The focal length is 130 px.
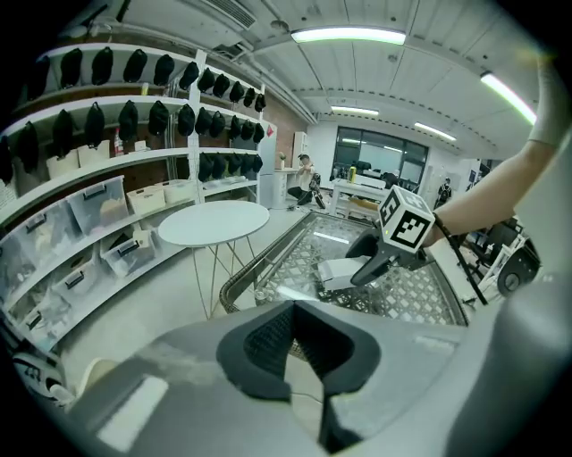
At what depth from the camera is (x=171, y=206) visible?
0.859m

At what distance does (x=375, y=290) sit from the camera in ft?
0.962

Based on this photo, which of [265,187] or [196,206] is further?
[265,187]

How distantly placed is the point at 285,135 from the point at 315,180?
5.322ft

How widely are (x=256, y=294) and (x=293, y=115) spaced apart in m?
4.576

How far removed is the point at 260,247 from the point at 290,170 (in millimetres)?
2181

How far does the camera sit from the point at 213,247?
1.392 meters

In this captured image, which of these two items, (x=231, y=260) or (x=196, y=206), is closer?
(x=196, y=206)

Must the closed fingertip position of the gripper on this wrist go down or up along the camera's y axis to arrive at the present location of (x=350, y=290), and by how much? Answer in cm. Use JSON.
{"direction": "down", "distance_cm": 8.2}

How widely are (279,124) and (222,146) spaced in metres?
1.879

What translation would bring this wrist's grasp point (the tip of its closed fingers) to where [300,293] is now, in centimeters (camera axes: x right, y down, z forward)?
(1.8, 8.0, 18.0)

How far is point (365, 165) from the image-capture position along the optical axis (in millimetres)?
2519

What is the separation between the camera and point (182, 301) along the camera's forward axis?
795 millimetres

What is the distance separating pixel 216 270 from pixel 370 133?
5380 millimetres

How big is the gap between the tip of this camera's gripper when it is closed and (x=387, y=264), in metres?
0.198

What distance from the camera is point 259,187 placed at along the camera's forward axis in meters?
2.013

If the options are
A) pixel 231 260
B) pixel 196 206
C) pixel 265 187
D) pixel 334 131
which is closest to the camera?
pixel 196 206

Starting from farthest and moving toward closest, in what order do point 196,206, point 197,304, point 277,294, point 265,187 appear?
point 265,187 > point 197,304 > point 196,206 > point 277,294

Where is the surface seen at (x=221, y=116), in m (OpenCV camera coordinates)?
(-0.652, -1.133, 0.969)

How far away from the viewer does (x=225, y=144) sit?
1728mm

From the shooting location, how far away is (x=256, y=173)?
1.812m

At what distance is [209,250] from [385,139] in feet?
17.983

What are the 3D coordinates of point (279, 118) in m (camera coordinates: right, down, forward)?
(-0.240, -2.799, 2.655)

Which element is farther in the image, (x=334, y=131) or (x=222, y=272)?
(x=334, y=131)

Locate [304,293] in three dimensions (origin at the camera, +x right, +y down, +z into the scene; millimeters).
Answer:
(34, 133, 289)

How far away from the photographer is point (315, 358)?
7.3cm

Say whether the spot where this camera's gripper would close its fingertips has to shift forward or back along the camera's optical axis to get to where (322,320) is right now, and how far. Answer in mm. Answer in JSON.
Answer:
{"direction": "back", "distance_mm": 36}
